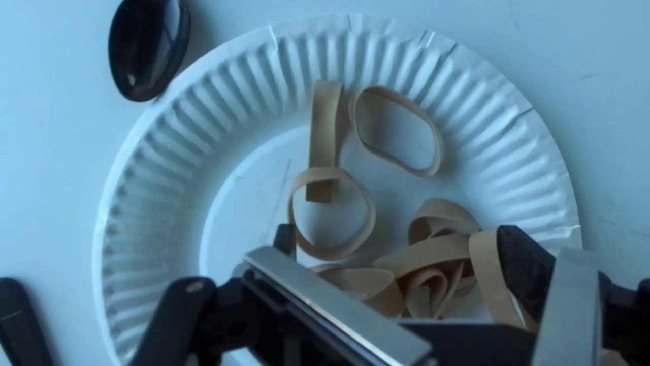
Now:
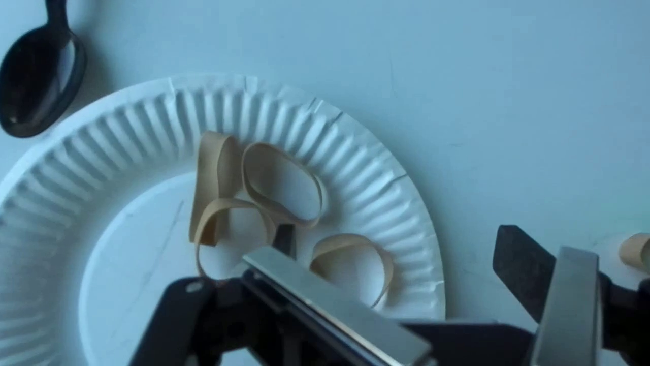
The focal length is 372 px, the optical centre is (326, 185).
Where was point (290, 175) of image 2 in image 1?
[401, 121]
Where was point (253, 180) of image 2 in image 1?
[361, 130]
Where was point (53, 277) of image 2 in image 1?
[173, 244]
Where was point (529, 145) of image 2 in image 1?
out of view
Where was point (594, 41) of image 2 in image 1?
out of view
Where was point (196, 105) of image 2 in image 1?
[299, 53]
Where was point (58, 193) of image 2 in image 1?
[171, 159]
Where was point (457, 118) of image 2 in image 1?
[585, 39]
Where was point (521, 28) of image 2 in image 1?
out of view
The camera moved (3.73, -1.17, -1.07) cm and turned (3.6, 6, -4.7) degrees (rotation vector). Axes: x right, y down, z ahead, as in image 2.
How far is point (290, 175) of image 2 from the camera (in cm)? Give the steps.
In image 1: (401, 121)
Lens distortion: small
With the camera's turn undone = (401, 121) rotated by (-3.6, -6, 4.7) degrees = (365, 150)
Shift in x = 365 - 290 = 75 px
Pixels from centre = 365 - 326 = 39 px
Depth = (focal length * move right - pixels from centre * move ahead) / shift = (372 * 3.73 - 39 * (-1.07)) / 75 = (1387.56 - (-41.73)) / 75 = 1429.29 / 75 = 19.1 cm
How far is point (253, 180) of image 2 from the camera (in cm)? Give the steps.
In image 1: (361, 130)
Lens distortion: small
With the camera's turn undone = (361, 130) rotated by (-3.6, -6, 4.7) degrees = (325, 155)
Shift in x = 325 - 253 = 72 px
Pixels from centre = 325 - 326 = -1 px
Depth = (focal length * move right - pixels from centre * move ahead) / shift = (372 * 3.73 - (-1) * (-1.07)) / 72 = (1387.56 - 1.07) / 72 = 1386.49 / 72 = 19.3 cm
